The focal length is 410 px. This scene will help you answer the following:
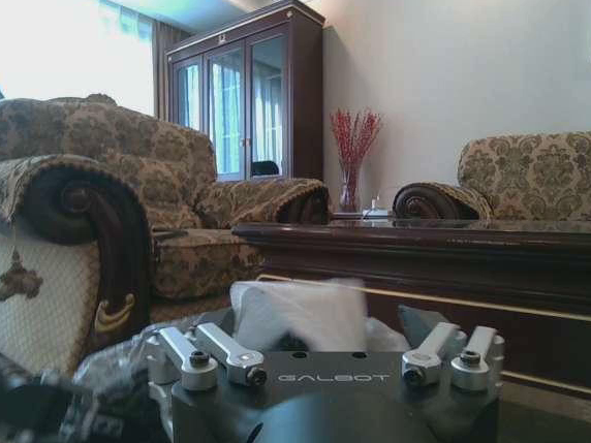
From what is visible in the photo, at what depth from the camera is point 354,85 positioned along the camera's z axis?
3.13 meters

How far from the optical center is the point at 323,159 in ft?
10.84

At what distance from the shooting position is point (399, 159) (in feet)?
9.53

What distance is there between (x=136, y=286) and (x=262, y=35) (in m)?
2.63

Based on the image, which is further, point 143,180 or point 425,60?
point 425,60

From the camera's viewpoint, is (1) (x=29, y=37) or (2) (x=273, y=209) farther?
(1) (x=29, y=37)

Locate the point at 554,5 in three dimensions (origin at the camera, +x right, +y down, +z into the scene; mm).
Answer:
(1501, -1254, 2308)

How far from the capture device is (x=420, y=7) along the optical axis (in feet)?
9.19

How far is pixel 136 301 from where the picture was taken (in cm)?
108.7

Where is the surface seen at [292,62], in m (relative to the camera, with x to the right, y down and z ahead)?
(-0.018, -1.185, 3.003)

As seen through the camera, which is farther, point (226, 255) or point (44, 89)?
point (44, 89)

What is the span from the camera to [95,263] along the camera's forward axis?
40.64 inches

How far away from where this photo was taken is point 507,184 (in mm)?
2169

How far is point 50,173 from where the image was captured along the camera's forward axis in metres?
0.91

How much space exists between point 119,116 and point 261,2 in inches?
100.40

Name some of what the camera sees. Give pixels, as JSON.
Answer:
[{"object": "crumpled white paper scrap", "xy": [299, 309]}]

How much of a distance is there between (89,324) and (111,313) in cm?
5.7

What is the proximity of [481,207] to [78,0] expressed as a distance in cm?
362.6
